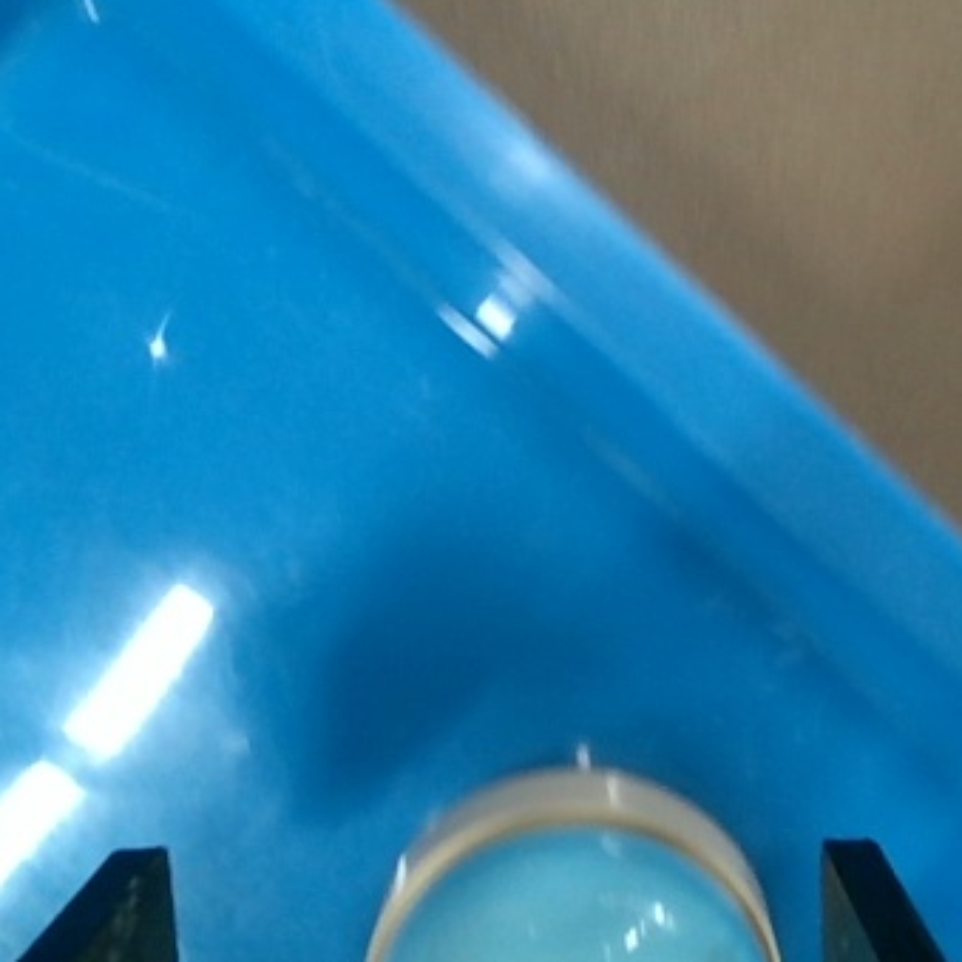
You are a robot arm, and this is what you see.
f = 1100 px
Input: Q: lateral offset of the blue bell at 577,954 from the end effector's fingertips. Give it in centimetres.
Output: That's 1.1 centimetres to the right.
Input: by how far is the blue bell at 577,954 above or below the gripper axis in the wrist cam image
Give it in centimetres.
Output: Should be 0.4 centimetres down.
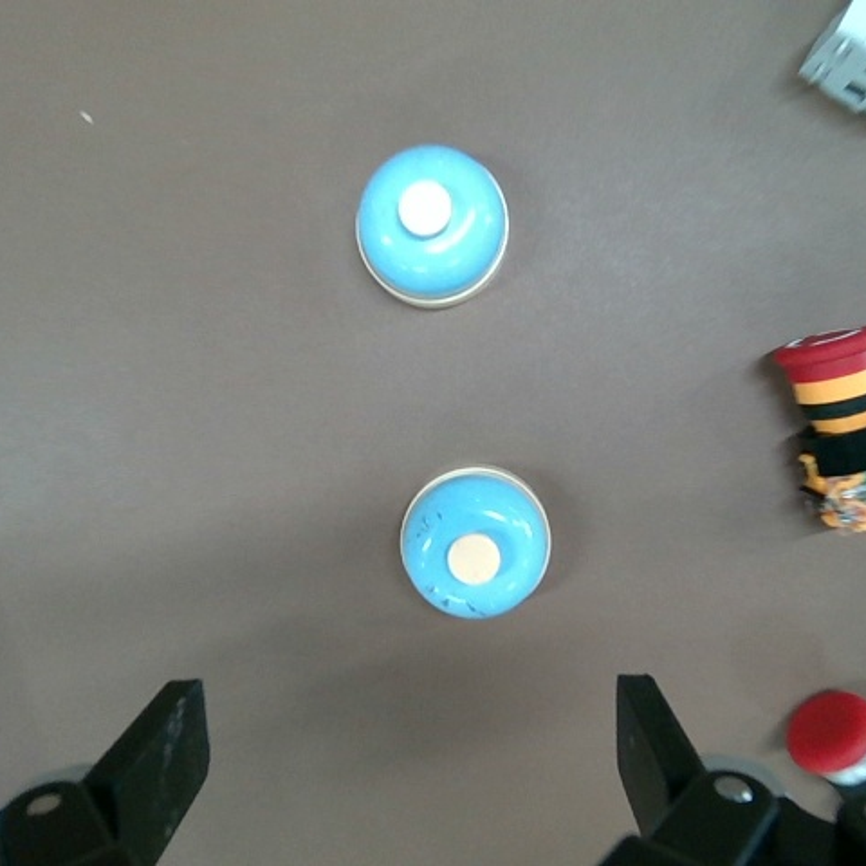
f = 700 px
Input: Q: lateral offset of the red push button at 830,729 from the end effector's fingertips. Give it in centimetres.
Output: That's 16.4 centimetres to the right.
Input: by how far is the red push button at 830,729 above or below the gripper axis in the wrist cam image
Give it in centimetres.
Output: Should be 7.3 centimetres down.
